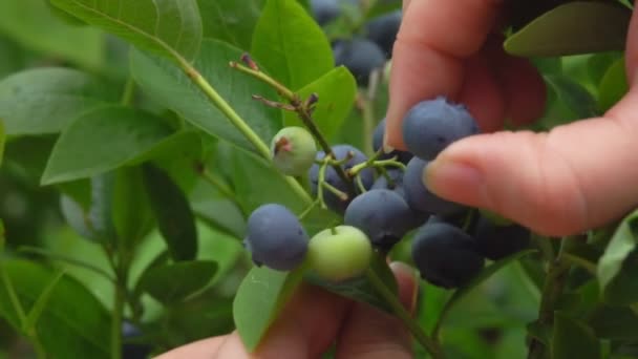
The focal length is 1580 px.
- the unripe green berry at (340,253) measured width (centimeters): 1.3
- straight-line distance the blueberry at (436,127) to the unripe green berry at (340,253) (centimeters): 3.2
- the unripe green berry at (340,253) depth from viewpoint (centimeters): 30.9
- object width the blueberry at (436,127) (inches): 0.5
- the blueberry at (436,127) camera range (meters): 0.299
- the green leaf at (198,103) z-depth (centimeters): 35.4
